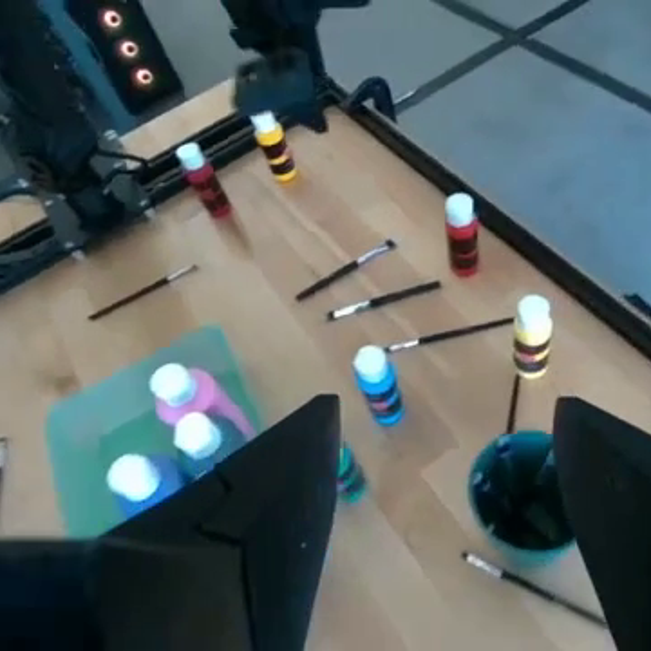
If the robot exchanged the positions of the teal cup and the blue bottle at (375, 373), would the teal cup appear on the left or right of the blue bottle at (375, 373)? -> Left
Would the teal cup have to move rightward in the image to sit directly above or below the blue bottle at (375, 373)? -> No
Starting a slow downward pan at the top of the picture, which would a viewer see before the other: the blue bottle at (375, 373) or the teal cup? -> The blue bottle
